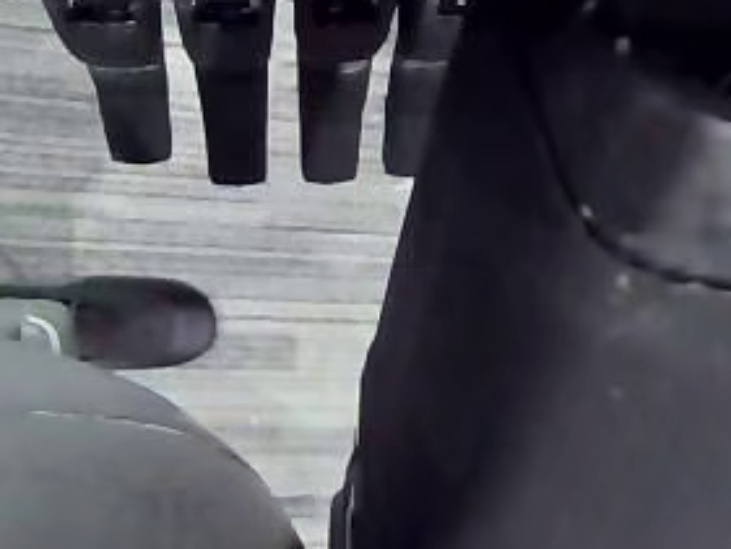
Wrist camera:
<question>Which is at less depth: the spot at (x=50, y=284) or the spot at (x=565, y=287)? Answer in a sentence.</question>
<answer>Of the two, the spot at (x=50, y=284) and the spot at (x=565, y=287), the one nearest the camera is the spot at (x=565, y=287).</answer>
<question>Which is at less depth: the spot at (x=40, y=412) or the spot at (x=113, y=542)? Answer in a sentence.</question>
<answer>Of the two, the spot at (x=40, y=412) and the spot at (x=113, y=542), the one nearest the camera is the spot at (x=113, y=542).</answer>
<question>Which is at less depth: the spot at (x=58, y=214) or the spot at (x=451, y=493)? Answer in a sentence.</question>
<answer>Of the two, the spot at (x=58, y=214) and the spot at (x=451, y=493), the one nearest the camera is the spot at (x=451, y=493).</answer>
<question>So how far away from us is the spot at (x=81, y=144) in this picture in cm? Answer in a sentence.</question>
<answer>The image puts the spot at (x=81, y=144) at a depth of 57.7 centimetres.</answer>
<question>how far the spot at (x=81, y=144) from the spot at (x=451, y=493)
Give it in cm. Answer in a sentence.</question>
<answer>Measured in 3D, the distance from the spot at (x=81, y=144) to the spot at (x=451, y=493) is 57.1 centimetres.</answer>
